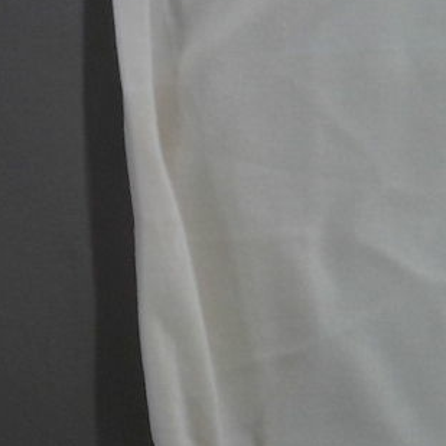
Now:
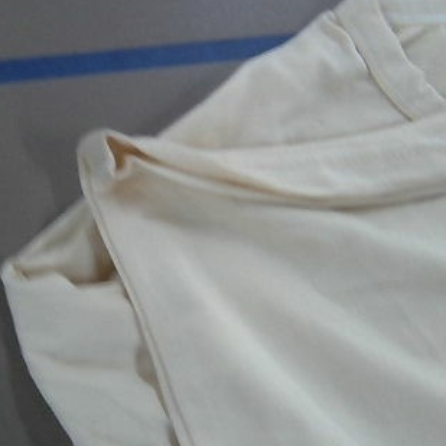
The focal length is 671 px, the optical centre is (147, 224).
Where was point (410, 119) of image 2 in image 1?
out of view
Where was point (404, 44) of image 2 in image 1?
out of view
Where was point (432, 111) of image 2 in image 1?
out of view
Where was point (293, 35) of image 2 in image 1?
out of view
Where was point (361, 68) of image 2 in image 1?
out of view
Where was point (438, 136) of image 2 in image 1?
out of view
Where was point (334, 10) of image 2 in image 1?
out of view
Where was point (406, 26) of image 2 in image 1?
out of view
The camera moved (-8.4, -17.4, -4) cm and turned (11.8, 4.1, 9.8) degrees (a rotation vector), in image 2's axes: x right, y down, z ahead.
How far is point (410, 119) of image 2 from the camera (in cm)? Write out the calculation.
Match in image 1: out of view, so can't triangulate
Depth by eye ~ 27.7 cm
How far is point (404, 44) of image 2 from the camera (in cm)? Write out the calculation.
Match in image 1: out of view, so can't triangulate
Depth by eye ~ 28.7 cm
